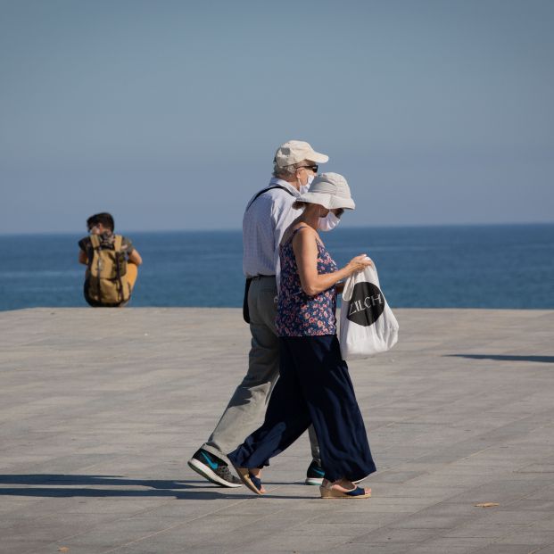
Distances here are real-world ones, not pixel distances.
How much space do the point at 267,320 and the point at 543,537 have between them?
2794mm

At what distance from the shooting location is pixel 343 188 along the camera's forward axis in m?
12.8

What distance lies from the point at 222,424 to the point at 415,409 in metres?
4.59

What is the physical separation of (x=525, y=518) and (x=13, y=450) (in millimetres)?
4837

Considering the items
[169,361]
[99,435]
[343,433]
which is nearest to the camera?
[343,433]

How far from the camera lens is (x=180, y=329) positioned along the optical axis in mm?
29000

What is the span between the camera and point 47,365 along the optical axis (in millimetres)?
23334

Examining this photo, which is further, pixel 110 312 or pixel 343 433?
pixel 110 312

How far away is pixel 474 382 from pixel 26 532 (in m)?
8.98

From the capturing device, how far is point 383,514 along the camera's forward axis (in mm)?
12145

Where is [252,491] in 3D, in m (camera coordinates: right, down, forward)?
(-0.13, 1.12, 13.37)

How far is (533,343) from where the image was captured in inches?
986

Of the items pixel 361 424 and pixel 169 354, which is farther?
pixel 169 354

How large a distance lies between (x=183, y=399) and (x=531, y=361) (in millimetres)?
4389

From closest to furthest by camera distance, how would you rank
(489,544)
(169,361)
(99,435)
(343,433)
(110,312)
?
(489,544) < (343,433) < (99,435) < (169,361) < (110,312)

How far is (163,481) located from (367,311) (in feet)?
5.36

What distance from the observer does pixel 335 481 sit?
504 inches

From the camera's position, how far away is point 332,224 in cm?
1294

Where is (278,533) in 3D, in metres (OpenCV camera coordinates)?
(0.01, 1.16, 11.55)

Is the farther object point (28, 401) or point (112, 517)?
point (28, 401)

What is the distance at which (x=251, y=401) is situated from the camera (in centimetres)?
1351

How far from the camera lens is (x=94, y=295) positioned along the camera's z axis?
108 ft

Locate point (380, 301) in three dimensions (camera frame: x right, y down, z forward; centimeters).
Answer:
(53, 13, 1307)
